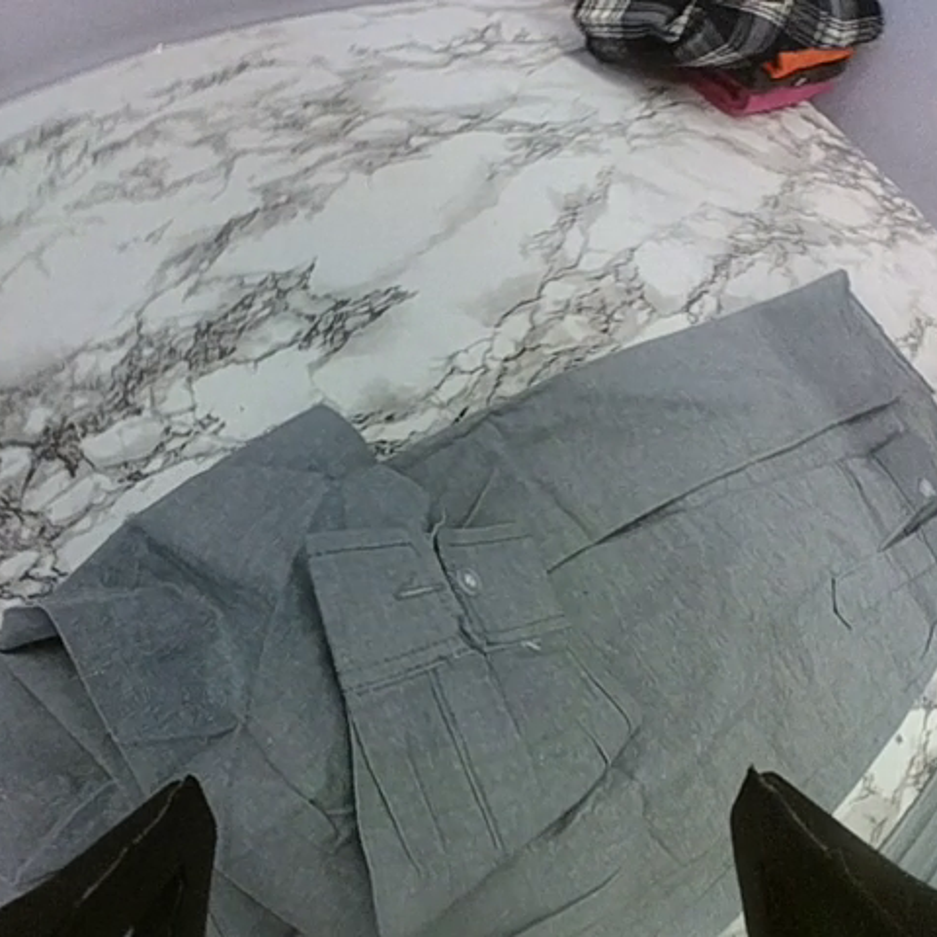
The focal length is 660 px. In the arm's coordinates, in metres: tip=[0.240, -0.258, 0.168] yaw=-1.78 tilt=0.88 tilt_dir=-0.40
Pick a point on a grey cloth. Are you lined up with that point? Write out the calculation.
Grey cloth: at (469, 682)
Going straight down, the gripper lands at: (389, 790)
Gap right in the picture ≈ 0.032 m
Gap up in the picture ≈ 0.042 m
Picture right, in the arm's axes = (cos(yaw), sin(yaw)) = (cos(-1.78), sin(-1.78)) = (-0.208, -0.978)
Picture up, in the arm's axes = (-sin(yaw), cos(yaw)) = (0.978, -0.208)
Move = gap right × picture right + gap up × picture up = 0.032 × (-0.208, -0.978) + 0.042 × (0.978, -0.208) = (0.034, -0.040) m
New position = tip + move = (0.240, -0.258) + (0.034, -0.040) = (0.274, -0.298) m
Length of the move = √(0.034² + (-0.040)²) = 0.052 m
Lined up (within 0.02 m)? 0.052 ≥ 0.02, so no
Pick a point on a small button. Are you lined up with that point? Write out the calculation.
Small button: at (469, 584)
Going straight down, the gripper lands at: (389, 790)
Gap right in the picture ≈ 0.033 m
Gap up in the picture ≈ 0.081 m
Picture right, in the arm's axes = (cos(yaw), sin(yaw)) = (cos(-1.78), sin(-1.78)) = (-0.208, -0.978)
Picture up, in the arm's axes = (-sin(yaw), cos(yaw)) = (0.978, -0.208)
Move = gap right × picture right + gap up × picture up = 0.033 × (-0.208, -0.978) + 0.081 × (0.978, -0.208) = (0.072, -0.049) m
New position = tip + move = (0.240, -0.258) + (0.072, -0.049) = (0.312, -0.307) m
Length of the move = √(0.072² + (-0.049)²) = 0.087 m
Lined up (within 0.02 m)? 0.087 ≥ 0.02, so no
